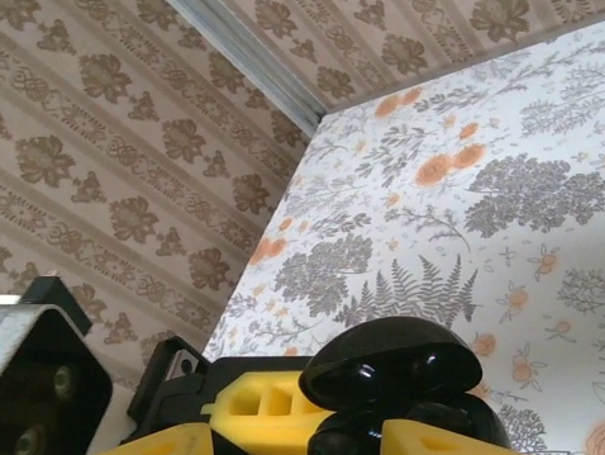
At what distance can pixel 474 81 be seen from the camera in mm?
581

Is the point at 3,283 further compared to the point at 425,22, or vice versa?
the point at 425,22

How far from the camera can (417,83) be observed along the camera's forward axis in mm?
687

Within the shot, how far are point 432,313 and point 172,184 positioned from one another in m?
0.450

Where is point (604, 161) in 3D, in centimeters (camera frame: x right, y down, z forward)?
(23.8, -5.2, 39.6)

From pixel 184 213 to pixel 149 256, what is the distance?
8.3 centimetres

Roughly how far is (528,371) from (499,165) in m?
0.211

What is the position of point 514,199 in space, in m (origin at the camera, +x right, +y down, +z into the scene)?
(0.185, -0.024, 0.437)

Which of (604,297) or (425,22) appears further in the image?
(425,22)

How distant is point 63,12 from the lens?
0.650 meters

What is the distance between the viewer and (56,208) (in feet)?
2.071

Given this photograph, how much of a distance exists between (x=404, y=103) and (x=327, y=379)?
59.6 centimetres

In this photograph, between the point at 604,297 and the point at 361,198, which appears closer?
the point at 604,297

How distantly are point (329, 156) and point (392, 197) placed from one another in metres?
0.184

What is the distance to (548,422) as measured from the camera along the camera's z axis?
0.310 metres

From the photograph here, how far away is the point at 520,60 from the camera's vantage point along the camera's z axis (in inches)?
21.33

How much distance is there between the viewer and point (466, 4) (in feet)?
1.924

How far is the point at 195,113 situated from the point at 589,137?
1.756ft

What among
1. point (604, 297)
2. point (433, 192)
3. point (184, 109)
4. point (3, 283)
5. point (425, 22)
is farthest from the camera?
point (184, 109)

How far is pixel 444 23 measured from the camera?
62.1cm

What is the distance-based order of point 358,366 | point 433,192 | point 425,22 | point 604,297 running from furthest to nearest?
point 425,22, point 433,192, point 604,297, point 358,366

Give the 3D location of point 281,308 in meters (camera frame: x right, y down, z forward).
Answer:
(-0.025, 0.098, 0.592)

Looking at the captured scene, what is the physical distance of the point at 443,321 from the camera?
41.4 cm
